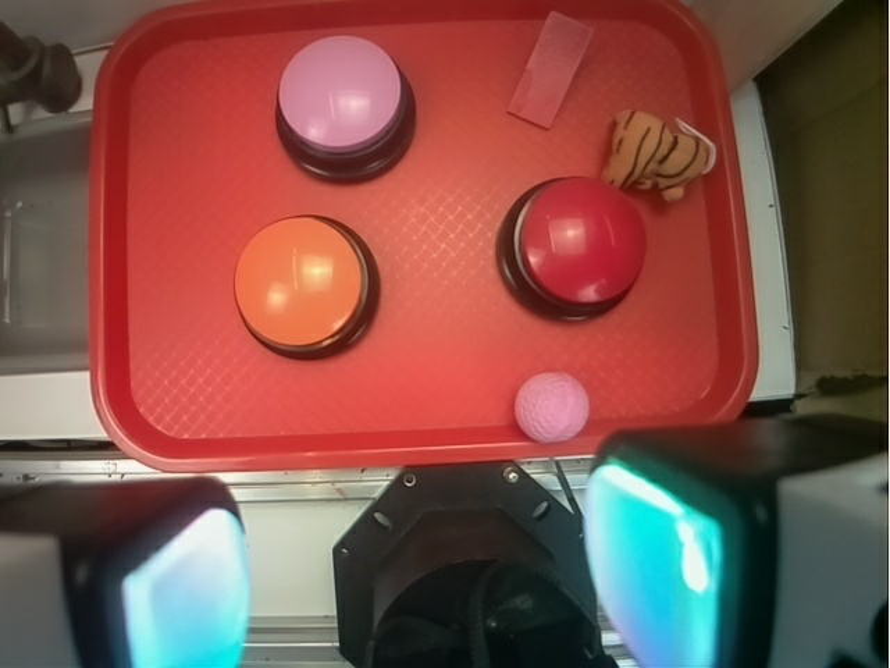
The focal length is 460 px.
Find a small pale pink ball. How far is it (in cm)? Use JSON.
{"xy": [552, 407], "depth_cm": 25.2}
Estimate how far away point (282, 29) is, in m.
0.294
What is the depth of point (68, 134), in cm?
29.1
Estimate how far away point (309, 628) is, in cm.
27.9
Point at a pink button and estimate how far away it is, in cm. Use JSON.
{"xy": [344, 98], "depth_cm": 25.9}
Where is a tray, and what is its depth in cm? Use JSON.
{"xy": [419, 419], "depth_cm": 28.6}
